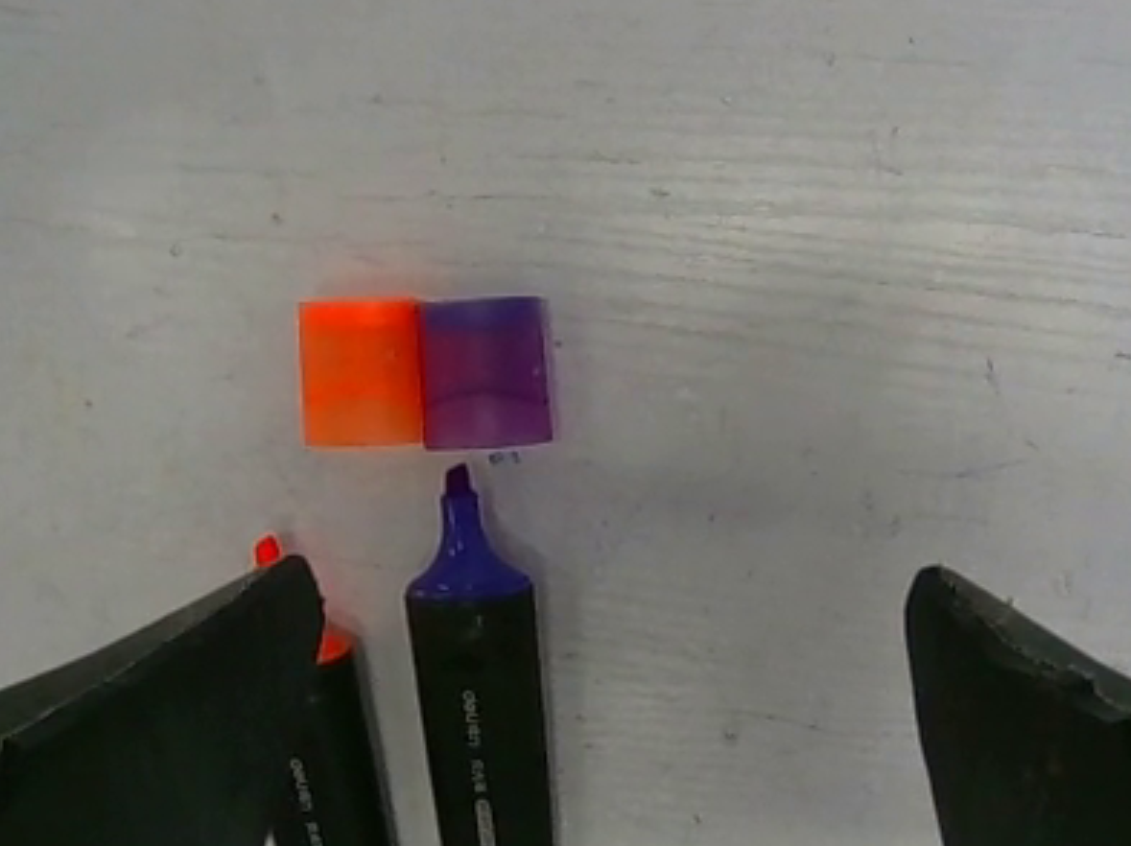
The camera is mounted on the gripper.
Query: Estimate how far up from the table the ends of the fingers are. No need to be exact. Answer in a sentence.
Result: I'd estimate 0.09 meters.
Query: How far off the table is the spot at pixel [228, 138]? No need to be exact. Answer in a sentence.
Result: Its height is 0.00 meters.
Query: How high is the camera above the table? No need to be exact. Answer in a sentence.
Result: It's 0.24 meters up.
